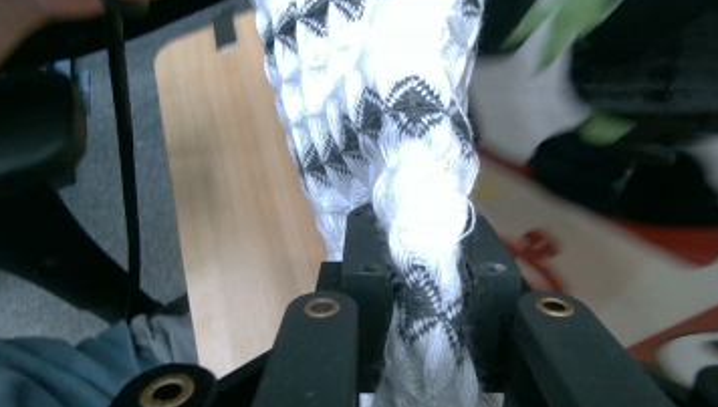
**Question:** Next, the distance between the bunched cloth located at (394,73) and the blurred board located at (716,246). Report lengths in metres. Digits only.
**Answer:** 0.112

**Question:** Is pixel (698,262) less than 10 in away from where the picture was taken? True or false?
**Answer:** true

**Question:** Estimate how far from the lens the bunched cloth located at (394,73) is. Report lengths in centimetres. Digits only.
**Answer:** 8.9

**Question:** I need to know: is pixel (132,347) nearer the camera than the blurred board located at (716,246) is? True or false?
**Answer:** false

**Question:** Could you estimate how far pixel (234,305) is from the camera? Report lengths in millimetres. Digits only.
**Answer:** 311

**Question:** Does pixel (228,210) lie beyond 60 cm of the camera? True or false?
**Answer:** false

